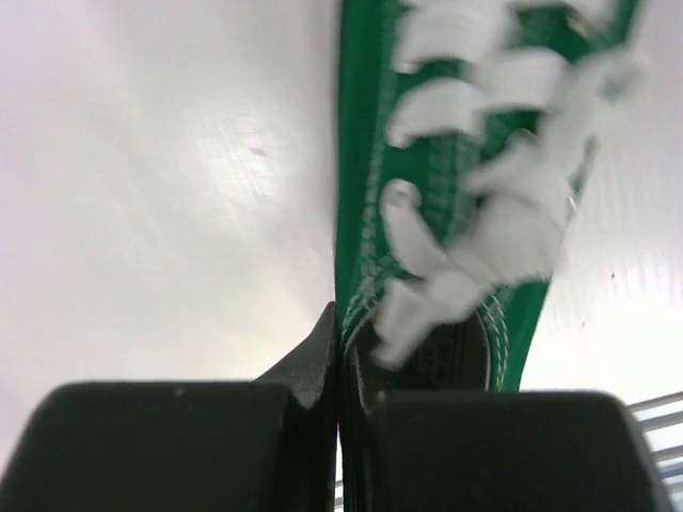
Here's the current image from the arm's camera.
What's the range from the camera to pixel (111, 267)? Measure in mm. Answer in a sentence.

Pixel (111, 267) has a depth from the camera of 195 mm.

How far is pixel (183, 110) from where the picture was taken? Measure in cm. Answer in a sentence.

Seen from the camera, pixel (183, 110) lies at a depth of 16.6 cm.

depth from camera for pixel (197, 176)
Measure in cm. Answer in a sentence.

In this image, the depth of pixel (197, 176) is roughly 17.7 cm.

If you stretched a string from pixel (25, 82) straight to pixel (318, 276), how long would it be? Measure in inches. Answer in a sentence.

From pixel (25, 82) to pixel (318, 276) it is 5.5 in.

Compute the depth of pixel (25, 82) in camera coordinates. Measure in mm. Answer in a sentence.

The range from the camera to pixel (25, 82) is 160 mm.

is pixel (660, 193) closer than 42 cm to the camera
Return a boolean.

True

